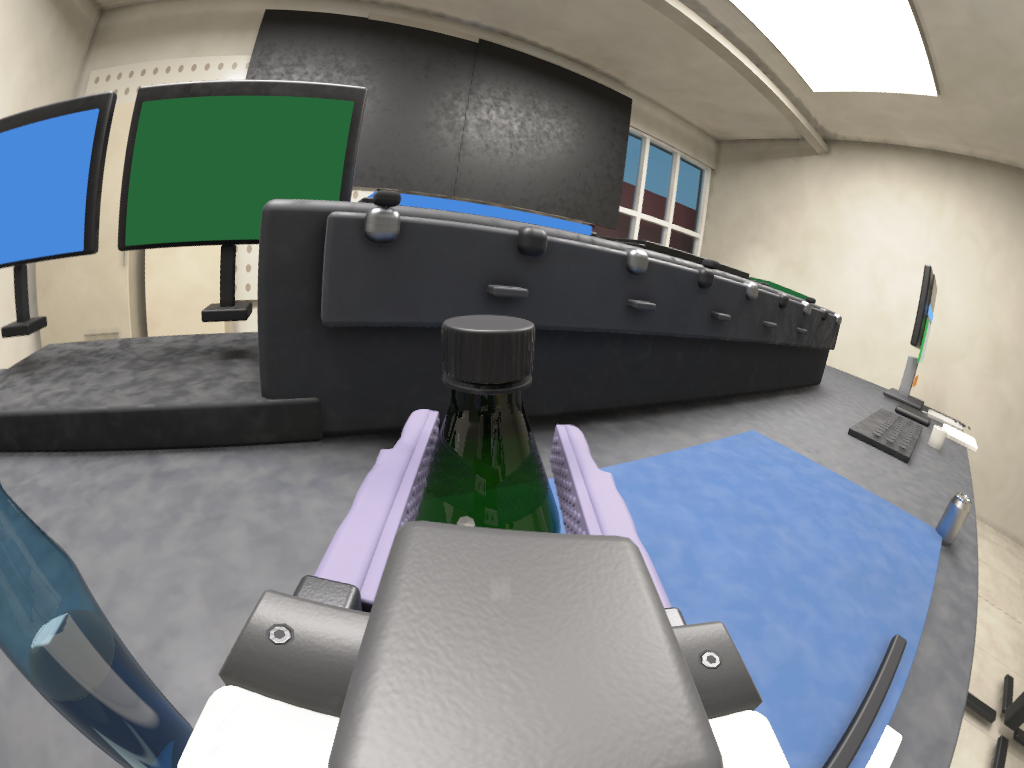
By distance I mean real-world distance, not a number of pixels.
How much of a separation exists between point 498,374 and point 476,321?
2.1 centimetres

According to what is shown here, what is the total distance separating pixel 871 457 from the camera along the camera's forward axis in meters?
0.826

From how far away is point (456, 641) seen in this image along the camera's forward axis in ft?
0.102

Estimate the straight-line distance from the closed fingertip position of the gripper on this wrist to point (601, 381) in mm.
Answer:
726

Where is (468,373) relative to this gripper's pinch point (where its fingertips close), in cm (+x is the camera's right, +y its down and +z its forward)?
(-0.6, -2.5, -4.6)

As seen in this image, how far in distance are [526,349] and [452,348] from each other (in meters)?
0.023

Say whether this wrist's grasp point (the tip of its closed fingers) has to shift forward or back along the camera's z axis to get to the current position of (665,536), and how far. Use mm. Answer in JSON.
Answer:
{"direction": "forward", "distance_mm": 305}

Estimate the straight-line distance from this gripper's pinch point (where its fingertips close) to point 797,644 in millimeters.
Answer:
409

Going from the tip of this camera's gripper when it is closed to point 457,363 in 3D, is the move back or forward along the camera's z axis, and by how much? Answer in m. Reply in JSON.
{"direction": "back", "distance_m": 0.045}

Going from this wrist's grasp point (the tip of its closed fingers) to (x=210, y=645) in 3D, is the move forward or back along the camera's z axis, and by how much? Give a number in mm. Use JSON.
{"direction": "forward", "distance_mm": 67}

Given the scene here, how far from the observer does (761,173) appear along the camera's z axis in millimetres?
3460

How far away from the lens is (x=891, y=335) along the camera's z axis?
97.65 inches

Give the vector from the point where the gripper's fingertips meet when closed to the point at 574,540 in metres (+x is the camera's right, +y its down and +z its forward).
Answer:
(0.014, -0.002, -0.120)

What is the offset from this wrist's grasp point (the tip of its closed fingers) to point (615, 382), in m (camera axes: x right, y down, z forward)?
(0.237, -0.025, 0.720)

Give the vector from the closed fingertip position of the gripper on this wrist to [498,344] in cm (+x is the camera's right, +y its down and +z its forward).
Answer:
(0.3, -3.3, -5.0)

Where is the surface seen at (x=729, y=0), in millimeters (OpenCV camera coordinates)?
(1284, -2265, 1388)

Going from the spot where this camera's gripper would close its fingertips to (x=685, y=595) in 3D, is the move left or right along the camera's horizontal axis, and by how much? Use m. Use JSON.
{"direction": "right", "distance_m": 0.193}

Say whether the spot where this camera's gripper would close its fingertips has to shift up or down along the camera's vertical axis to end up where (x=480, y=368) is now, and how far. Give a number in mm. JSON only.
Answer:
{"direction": "up", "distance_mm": 26}

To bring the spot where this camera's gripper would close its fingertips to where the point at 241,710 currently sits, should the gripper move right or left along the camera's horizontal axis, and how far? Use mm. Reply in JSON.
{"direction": "left", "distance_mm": 27}

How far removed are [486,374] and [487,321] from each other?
2.0 centimetres
